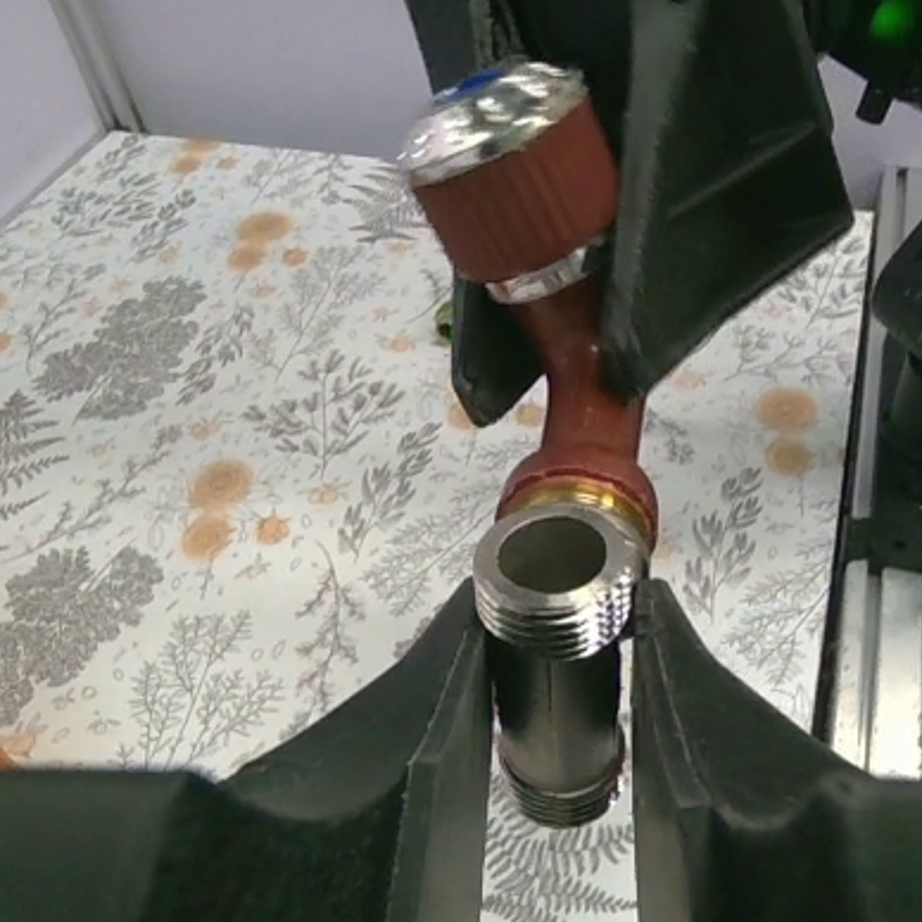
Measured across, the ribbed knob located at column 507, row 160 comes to 3.3 centimeters.
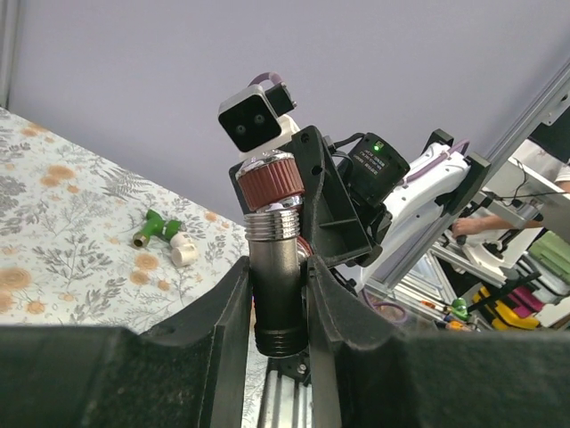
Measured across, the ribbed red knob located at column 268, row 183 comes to 2.4 centimeters.
